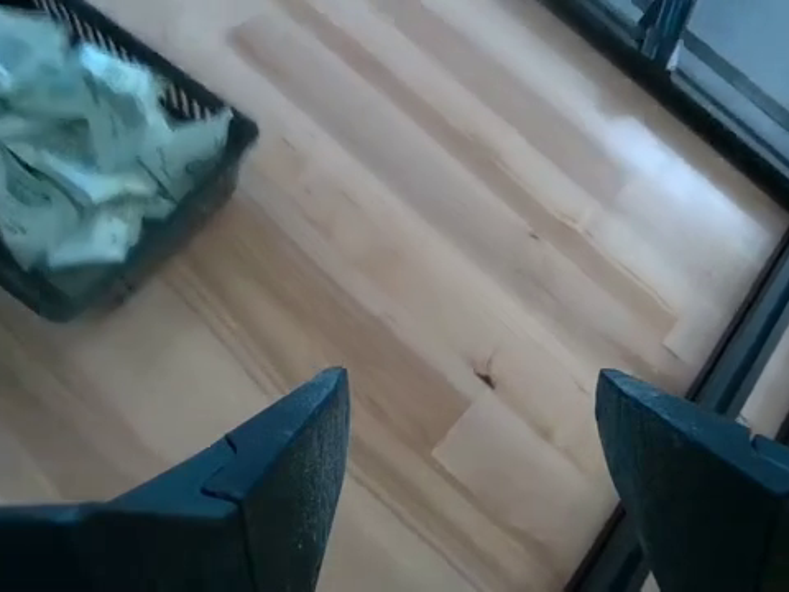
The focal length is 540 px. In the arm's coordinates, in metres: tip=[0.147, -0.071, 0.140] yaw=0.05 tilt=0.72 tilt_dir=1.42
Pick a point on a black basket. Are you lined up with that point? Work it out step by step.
Black basket: at (61, 295)
Going straight down, the gripper lands at: (399, 442)
Offset right in the image ≈ -0.138 m
Offset up in the image ≈ 0.050 m
Image right, in the arm's axes = (cos(yaw), sin(yaw)) = (cos(0.05), sin(0.05)) = (0.999, 0.050)
Image up, in the arm's axes = (-sin(yaw), cos(yaw)) = (-0.050, 0.999)
Move = offset right × image right + offset up × image up = -0.138 × (0.999, 0.050) + 0.050 × (-0.050, 0.999) = (-0.140, 0.043) m
Goal = tip + move = (0.147, -0.071) + (-0.140, 0.043) = (0.007, -0.028) m
Distance to move = √((-0.140)² + 0.043²) = 0.146 m
Lined up (within 0.02 m)? 0.146 ≥ 0.02, so no
